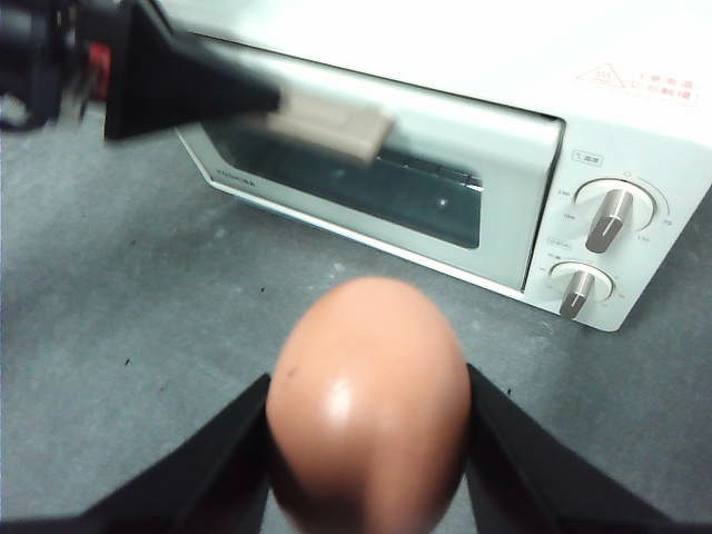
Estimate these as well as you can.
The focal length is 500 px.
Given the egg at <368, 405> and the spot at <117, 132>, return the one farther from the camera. spot at <117, 132>
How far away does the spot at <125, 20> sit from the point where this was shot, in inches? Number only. 8.2
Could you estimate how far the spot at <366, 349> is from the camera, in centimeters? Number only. 9.1
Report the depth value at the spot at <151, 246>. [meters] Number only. 0.474
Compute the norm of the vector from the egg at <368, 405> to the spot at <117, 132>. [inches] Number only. 8.3
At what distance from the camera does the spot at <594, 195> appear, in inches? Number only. 9.6
